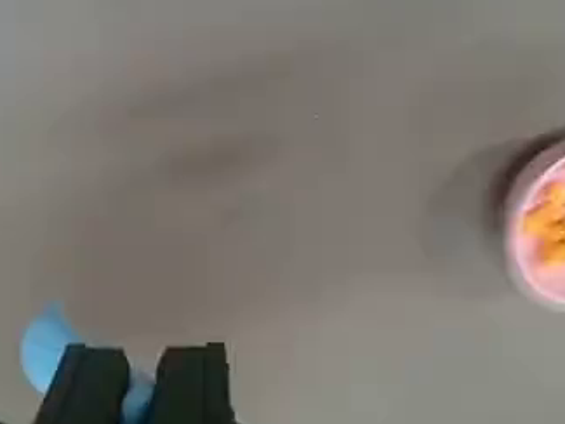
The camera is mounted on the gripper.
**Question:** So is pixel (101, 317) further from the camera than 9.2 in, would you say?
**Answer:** Yes.

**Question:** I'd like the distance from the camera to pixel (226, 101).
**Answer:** 0.468 m.

